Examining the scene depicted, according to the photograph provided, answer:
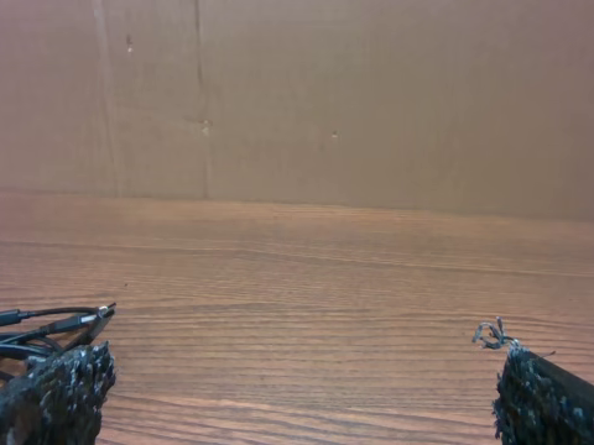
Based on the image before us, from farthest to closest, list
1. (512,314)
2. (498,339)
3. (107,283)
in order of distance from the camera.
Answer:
(107,283) → (512,314) → (498,339)

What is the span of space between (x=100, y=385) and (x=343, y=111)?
1.742 ft

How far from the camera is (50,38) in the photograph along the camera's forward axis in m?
0.558

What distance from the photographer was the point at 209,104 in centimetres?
58.2

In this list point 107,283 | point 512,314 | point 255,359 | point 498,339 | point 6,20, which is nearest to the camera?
point 255,359

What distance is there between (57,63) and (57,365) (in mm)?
628

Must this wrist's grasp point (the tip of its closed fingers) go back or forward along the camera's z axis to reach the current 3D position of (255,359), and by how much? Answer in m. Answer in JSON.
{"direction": "forward", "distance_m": 0.243}

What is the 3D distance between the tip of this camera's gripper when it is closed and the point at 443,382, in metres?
0.268

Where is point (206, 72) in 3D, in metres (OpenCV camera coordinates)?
(-0.127, -0.211, 0.564)

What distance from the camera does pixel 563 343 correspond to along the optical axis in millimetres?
363

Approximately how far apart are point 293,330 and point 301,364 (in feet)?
0.135

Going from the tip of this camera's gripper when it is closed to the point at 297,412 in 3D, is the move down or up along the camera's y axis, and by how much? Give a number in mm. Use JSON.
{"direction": "down", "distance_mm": 104}

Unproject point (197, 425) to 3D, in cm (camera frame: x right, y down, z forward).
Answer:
(-6.9, 14.2, 28.0)

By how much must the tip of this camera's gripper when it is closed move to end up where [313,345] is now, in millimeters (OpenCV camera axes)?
(12, 74, 259)

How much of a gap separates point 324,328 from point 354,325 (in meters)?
0.028

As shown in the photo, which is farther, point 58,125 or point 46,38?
point 58,125

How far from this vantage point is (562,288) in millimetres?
442

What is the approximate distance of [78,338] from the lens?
13.64 inches

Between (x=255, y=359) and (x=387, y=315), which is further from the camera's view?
(x=387, y=315)

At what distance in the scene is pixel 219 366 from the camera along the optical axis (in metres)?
0.330

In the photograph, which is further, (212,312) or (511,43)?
(511,43)

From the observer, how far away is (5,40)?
56.3 cm

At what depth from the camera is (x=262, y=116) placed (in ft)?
1.916

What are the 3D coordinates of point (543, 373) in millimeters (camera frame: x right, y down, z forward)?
(50, 31, 79)

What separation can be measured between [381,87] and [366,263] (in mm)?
252

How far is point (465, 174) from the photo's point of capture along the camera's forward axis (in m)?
0.599

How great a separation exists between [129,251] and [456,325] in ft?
1.241
